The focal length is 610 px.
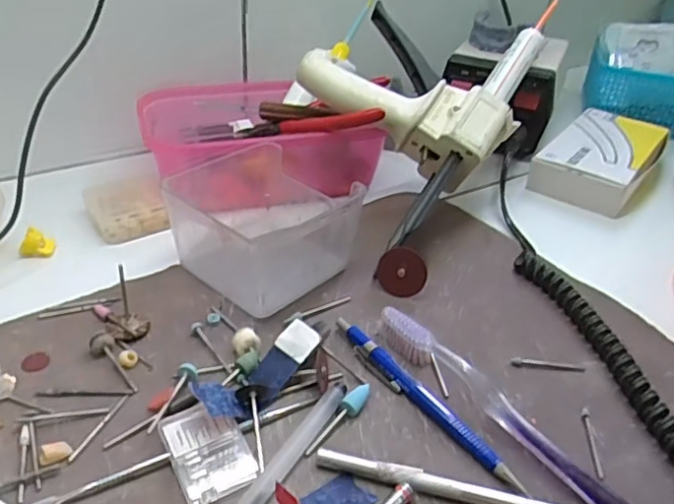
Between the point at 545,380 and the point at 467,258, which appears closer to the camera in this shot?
the point at 545,380

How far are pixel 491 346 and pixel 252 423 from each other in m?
0.150

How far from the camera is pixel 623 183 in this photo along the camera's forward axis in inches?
18.76

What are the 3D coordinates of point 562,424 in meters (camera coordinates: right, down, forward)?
(0.117, 0.090, 0.316)

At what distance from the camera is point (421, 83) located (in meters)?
0.469

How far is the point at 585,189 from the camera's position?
0.495 meters

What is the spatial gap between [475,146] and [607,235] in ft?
0.470

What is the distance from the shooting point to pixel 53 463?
0.901ft

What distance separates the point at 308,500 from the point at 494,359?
142mm

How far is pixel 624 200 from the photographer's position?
1.586ft

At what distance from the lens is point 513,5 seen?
0.757 m

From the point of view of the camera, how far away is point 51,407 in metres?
0.302

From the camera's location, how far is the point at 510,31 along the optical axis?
55.1 cm

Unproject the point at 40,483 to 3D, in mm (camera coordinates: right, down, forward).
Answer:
(-132, 103, 270)

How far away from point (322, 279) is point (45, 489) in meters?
0.193

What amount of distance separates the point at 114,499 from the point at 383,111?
0.973 feet

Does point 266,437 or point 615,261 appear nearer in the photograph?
point 266,437

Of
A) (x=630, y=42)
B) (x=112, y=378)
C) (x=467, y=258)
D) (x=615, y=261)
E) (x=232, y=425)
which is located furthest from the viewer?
(x=630, y=42)

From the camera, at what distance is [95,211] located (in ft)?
1.434

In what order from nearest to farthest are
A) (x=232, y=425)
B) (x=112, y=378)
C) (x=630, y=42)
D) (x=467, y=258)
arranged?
(x=232, y=425)
(x=112, y=378)
(x=467, y=258)
(x=630, y=42)

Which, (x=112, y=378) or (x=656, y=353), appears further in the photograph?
(x=656, y=353)

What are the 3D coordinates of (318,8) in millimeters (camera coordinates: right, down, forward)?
(-22, -289, 718)

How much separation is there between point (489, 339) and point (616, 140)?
0.283m
